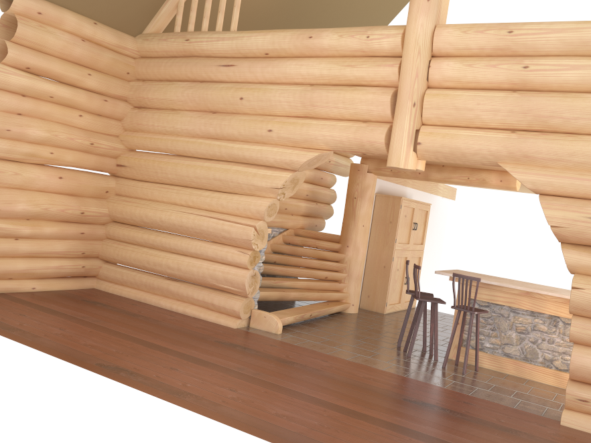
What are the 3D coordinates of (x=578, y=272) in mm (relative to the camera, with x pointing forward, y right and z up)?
(6584, 3166, -573)

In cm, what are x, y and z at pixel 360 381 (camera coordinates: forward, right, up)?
(694, 76, -187)

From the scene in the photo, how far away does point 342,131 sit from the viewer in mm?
8062

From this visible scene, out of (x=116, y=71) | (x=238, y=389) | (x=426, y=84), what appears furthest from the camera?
(x=116, y=71)

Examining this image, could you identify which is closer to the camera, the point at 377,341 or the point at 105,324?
the point at 105,324

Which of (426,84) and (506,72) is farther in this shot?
(426,84)

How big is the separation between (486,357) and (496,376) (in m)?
0.44

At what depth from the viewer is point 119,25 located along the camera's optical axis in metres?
9.94

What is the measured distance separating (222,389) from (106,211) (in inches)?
207

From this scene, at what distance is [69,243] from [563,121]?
24.9 ft

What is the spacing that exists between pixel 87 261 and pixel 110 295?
0.77 m

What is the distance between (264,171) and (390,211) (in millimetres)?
4073

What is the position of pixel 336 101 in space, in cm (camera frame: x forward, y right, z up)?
(814, 56, 166)

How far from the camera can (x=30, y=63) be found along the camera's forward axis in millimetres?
8658

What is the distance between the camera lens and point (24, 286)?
921 cm

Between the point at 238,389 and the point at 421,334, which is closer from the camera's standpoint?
the point at 238,389

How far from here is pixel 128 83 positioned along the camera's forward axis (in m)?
10.3

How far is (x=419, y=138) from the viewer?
24.5 feet

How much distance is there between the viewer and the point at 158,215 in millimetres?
9603

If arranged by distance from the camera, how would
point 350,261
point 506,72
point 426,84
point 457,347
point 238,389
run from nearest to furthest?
1. point 238,389
2. point 506,72
3. point 426,84
4. point 457,347
5. point 350,261

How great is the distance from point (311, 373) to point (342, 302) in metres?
4.49

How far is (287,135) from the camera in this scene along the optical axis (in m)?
8.52

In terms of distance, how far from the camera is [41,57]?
28.9 ft
